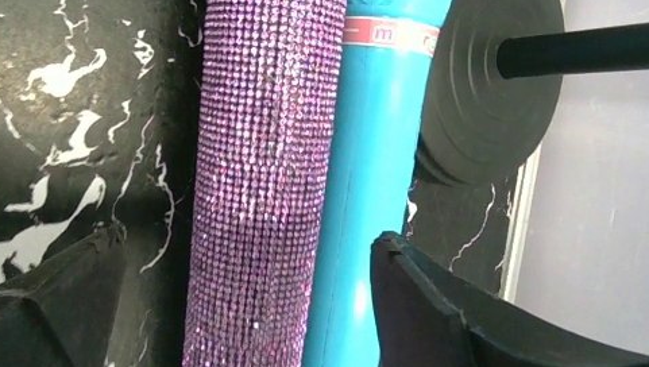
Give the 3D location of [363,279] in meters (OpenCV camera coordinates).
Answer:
(0.013, 0.032, 0.197)

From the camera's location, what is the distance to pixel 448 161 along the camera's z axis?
244 mm

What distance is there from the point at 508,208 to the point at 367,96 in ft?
0.48

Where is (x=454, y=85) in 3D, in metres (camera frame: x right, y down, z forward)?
(0.050, -0.039, 0.235)

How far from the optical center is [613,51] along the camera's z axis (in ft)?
0.70

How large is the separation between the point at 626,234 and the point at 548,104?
0.10 m

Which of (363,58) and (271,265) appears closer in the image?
(271,265)

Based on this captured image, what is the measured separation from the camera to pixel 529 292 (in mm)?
364

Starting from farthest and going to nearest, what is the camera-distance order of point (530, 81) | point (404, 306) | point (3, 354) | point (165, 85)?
point (530, 81) → point (165, 85) → point (404, 306) → point (3, 354)

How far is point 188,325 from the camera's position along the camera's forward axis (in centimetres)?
17.9

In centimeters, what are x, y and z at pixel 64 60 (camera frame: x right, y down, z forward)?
(-7.3, -3.5, 15.8)

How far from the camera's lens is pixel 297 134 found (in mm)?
162

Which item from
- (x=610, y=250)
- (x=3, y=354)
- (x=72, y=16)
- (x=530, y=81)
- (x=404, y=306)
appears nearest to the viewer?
(x=3, y=354)

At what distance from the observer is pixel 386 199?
19.6cm

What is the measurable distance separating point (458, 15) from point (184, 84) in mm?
114

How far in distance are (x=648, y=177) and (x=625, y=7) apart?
9.6 cm

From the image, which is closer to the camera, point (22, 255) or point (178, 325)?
point (22, 255)

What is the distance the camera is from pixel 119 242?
143mm

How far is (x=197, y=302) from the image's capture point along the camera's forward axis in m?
0.17

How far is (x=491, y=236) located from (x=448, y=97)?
9.5cm

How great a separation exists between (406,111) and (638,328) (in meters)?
0.21

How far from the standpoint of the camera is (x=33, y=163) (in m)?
0.16

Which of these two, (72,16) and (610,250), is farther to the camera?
(610,250)
